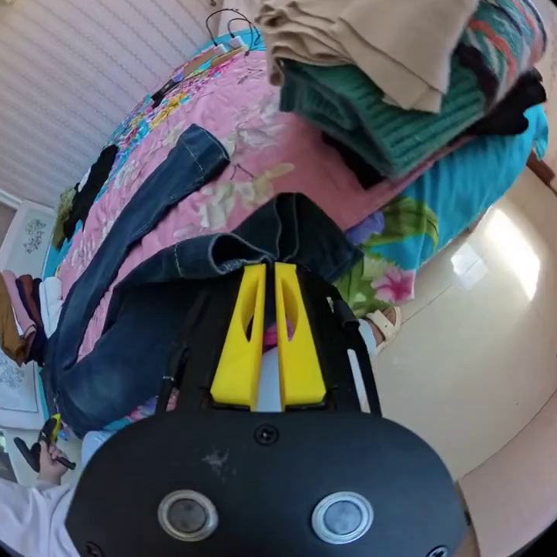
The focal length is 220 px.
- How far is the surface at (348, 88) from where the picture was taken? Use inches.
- About 3.6 in from the camera.
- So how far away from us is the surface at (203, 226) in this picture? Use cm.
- 27.3 cm.
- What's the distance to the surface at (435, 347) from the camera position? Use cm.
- Approximately 50.1 cm.
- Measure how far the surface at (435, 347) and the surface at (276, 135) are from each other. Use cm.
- Close to 63.7 cm.
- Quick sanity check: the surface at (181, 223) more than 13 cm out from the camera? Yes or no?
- yes
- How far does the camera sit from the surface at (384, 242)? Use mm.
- Looks like 182 mm.
